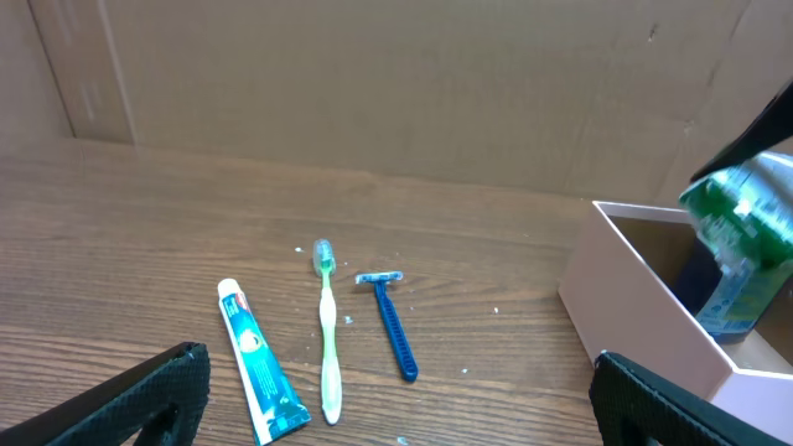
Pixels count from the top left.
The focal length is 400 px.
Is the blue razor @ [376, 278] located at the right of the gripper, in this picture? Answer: no
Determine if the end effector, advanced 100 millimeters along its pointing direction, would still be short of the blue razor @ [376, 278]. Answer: yes
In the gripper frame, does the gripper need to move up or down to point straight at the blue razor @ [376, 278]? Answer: down
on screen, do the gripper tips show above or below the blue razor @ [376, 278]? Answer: below
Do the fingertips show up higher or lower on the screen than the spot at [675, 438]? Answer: higher
